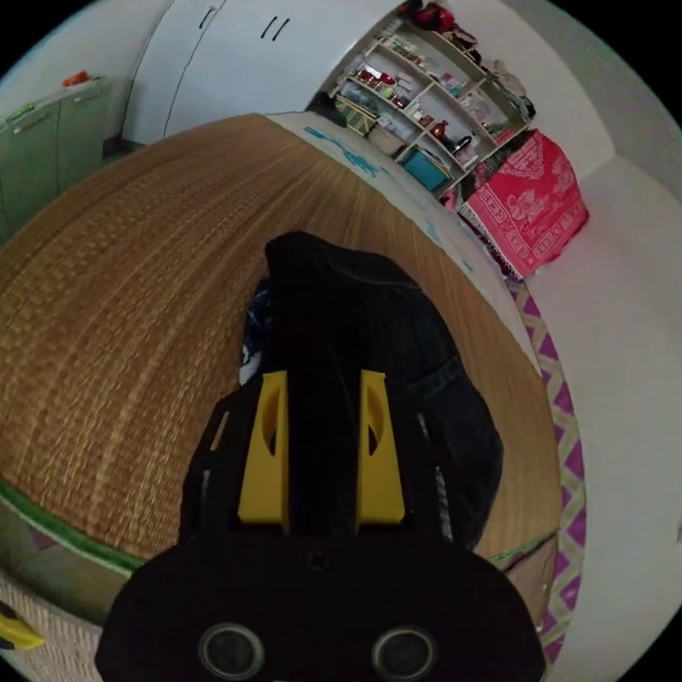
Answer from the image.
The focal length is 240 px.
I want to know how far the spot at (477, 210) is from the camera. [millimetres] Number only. 1873
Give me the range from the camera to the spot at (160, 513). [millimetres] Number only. 167
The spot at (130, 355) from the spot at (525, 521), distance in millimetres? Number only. 1241
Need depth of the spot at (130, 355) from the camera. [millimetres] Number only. 228
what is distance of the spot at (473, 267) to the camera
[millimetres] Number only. 1446
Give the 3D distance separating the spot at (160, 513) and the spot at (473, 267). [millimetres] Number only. 1776
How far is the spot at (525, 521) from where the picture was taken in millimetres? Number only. 618
